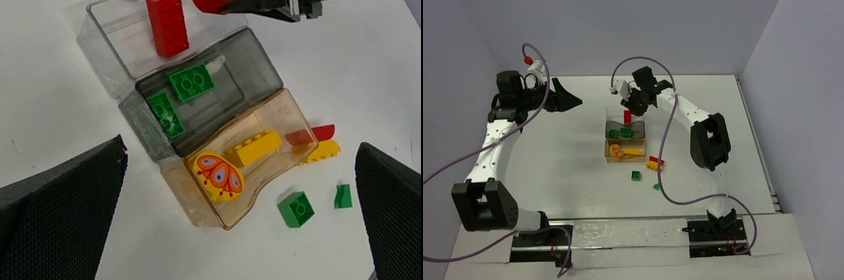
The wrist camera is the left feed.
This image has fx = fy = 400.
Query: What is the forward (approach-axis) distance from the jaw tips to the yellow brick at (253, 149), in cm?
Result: 16.3 cm
